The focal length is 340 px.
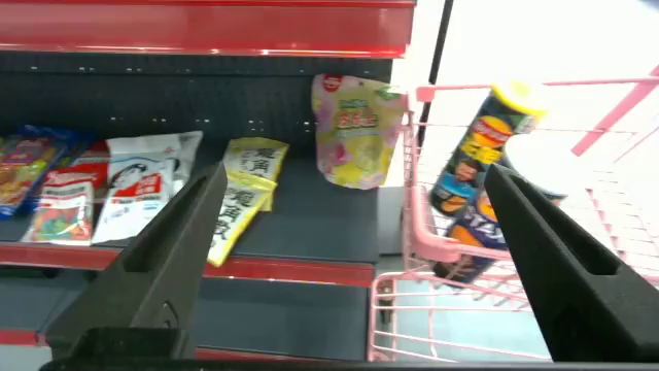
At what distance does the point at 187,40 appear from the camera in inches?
10.60

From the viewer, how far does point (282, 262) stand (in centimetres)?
57.6

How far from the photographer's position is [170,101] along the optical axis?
70.9 centimetres

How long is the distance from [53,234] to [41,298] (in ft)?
1.76

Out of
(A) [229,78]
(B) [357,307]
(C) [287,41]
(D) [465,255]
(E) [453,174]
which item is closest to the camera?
(C) [287,41]

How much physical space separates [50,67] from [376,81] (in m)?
0.65

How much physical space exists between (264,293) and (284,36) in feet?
2.63

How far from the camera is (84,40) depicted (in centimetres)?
27.4

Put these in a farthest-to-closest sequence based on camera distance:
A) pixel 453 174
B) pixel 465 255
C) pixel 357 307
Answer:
pixel 357 307 → pixel 453 174 → pixel 465 255

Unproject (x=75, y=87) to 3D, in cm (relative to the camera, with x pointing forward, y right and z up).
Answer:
(70.2, -52.4, 21.0)

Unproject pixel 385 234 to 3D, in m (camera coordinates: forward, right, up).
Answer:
(1.172, 0.206, -0.165)

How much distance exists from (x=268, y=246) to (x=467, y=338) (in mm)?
739

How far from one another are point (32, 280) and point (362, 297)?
3.216 feet

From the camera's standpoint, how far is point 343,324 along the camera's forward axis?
88.2 centimetres

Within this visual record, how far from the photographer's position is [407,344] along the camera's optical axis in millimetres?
977

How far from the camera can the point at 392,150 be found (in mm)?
628

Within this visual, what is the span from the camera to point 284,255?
576 millimetres

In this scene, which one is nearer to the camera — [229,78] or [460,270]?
[460,270]

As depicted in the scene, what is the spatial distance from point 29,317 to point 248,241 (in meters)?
0.81

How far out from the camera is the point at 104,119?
76.0cm

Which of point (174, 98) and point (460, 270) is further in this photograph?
point (174, 98)

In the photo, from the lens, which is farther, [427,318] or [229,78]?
[427,318]

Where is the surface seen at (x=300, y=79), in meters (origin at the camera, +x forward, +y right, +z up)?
(0.645, -0.050, 0.205)
